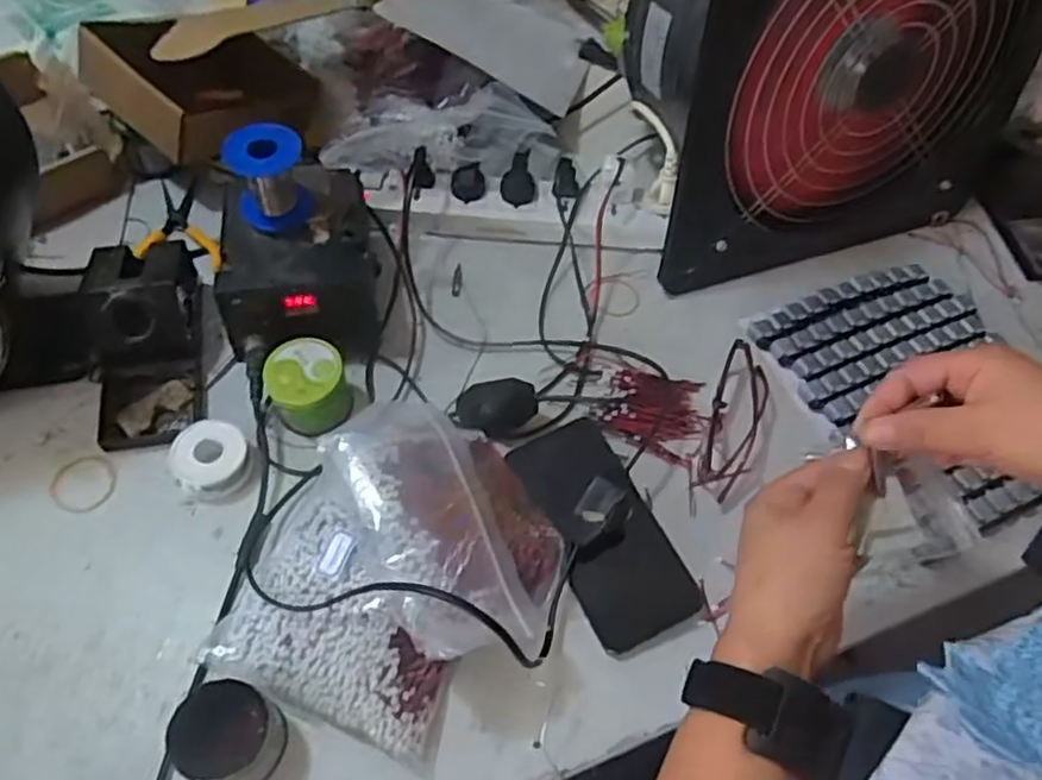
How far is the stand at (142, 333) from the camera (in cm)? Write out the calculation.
Edges: (123, 244), (148, 446)
Physical span ~ 15.7 cm
Apparent span = sqrt((148 - 123)**2 + (446 - 244)**2) = 204 px
Focal length ~ 760 px
Depth = focal length * physical span / apparent span = 760 * 15.7 / 204 = 58.5 cm
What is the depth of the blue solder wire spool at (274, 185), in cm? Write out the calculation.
Edges: (256, 122), (281, 234)
Physical span ~ 8.6 cm
Apparent span = sqrt((281 - 256)**2 + (234 - 122)**2) = 115 px
Depth = focal length * physical span / apparent span = 760 * 8.6 / 115 = 56.8 cm
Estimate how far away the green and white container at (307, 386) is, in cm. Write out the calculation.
Edges: (307, 337), (307, 436)
Physical span ~ 7.6 cm
Apparent span = 436 - 337 = 99 px
Depth = focal length * physical span / apparent span = 760 * 7.6 / 99 = 58.3 cm
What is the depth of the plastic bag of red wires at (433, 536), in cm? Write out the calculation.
Edges: (433, 407), (433, 660)
Physical span ~ 16.8 cm
Apparent span = 660 - 407 = 253 px
Depth = focal length * physical span / apparent span = 760 * 16.8 / 253 = 50.5 cm
